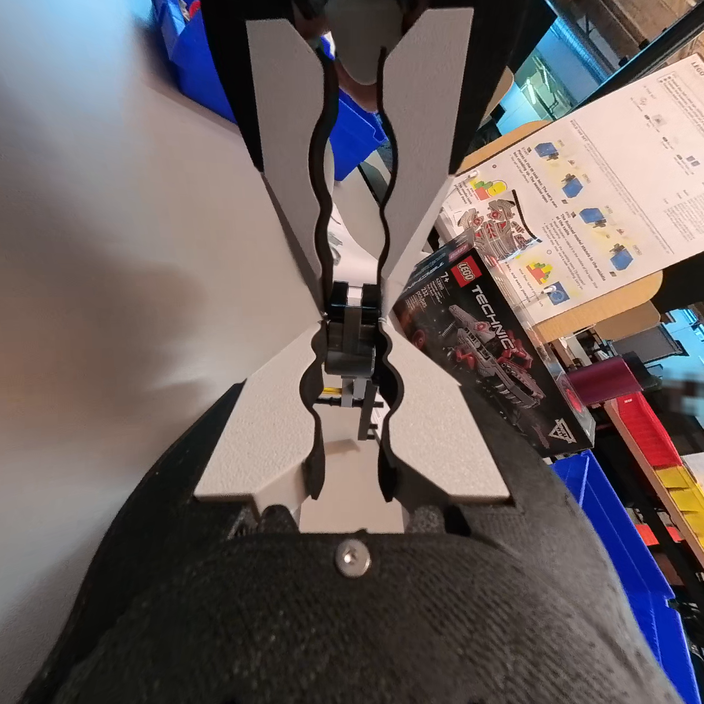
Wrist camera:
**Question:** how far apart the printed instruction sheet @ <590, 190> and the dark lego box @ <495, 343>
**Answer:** About 31.1cm.

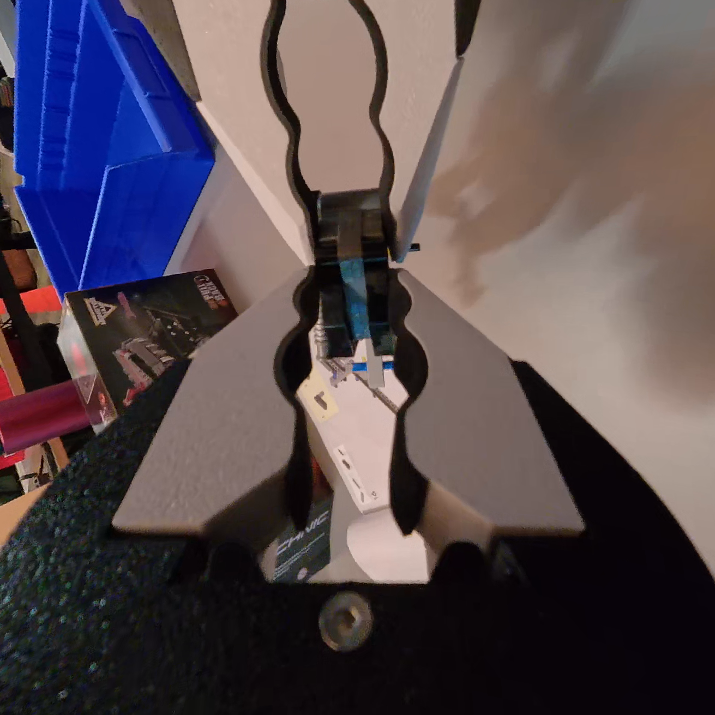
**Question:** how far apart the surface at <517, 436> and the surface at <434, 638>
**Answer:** About 3.9cm.

